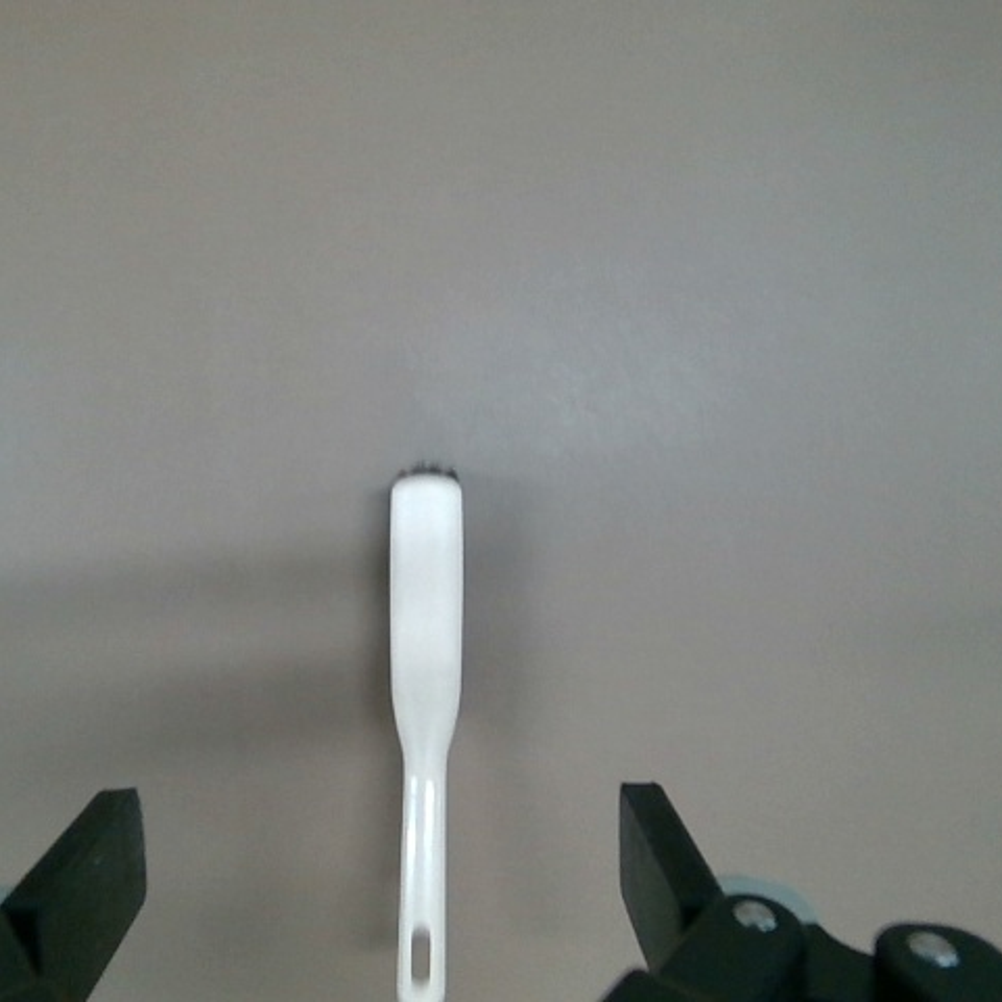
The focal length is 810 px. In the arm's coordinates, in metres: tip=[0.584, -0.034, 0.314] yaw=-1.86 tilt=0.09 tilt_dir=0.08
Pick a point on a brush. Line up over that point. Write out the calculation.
Brush: at (424, 627)
Going straight down, the gripper lands at: (427, 599)
Error right in the picture ≈ -0.001 m
Error up in the picture ≈ -0.016 m
Picture right, in the arm's axes = (cos(yaw), sin(yaw)) = (cos(-1.86), sin(-1.86)) = (-0.285, -0.958)
Picture up, in the arm's axes = (-sin(yaw), cos(yaw)) = (0.958, -0.285)
Move = error right × picture right + error up × picture up = -0.001 × (-0.285, -0.958) + (-0.016) × (0.958, -0.285) = (-0.015, 0.006) m
Goal = tip + move = (0.584, -0.034) + (-0.015, 0.006) = (0.569, -0.028) m
Distance to move = √((-0.015)² + 0.006²) = 0.016 m
Lined up before moving (within 0.02 m)? 0.016 < 0.02, so yes
